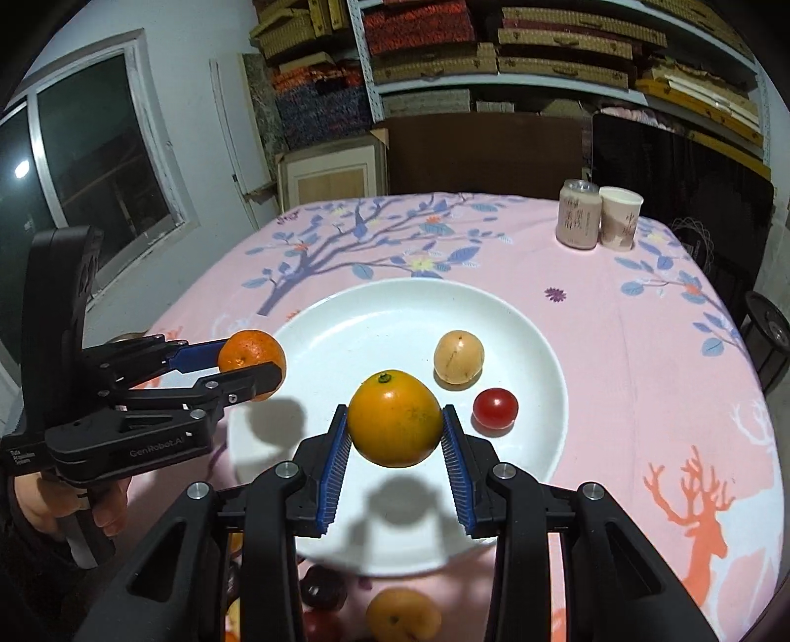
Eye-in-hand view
<question>If the photo were rotated 180 degrees, would the dark fruit located at x=322, y=587 be to the left or right of the pale fruit located at x=459, y=355?</question>
<answer>right</answer>
<question>On a slide of this picture viewed from its reverse side, which way from the paper cup is the red tomato located at x=494, y=409, left or right?</question>
<answer>right</answer>
<question>If this photo were rotated 180 degrees, which would then sit nearer the top edge, the paper cup or the dark fruit located at x=322, y=587?</question>
<answer>the dark fruit</answer>
<question>To stretch a string straight from the camera to one object, which needs the longer string, the red tomato located at x=494, y=409 or the paper cup?</question>
<answer>the paper cup</answer>
<question>Suppose you skip the dark fruit located at x=322, y=587 except when it is nearer the camera than the pale fruit located at x=459, y=355. Do you skip the dark fruit located at x=322, y=587?</question>
<answer>no</answer>
<question>If the paper cup gets towed away from the middle of the image, which side goes first, right or left?</question>
<answer>right</answer>
